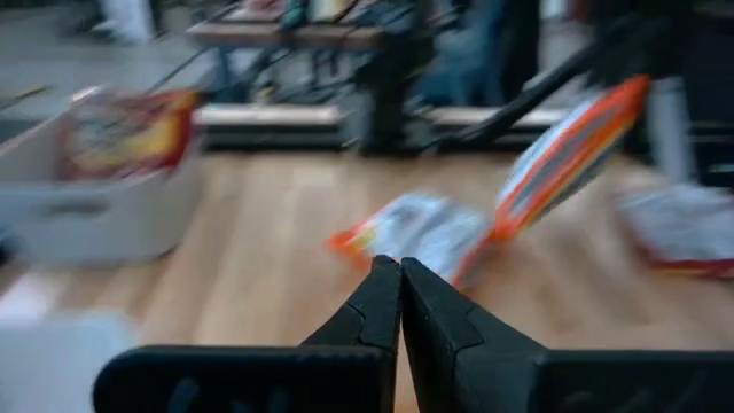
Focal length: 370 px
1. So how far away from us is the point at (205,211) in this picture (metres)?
Around 0.396 metres
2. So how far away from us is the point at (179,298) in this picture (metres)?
Around 0.295 metres
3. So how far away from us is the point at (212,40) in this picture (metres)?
Around 1.373 metres
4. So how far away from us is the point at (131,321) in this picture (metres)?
Around 0.275 metres
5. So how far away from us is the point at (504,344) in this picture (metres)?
Around 0.059 metres
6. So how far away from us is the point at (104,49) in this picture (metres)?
Around 4.328 metres
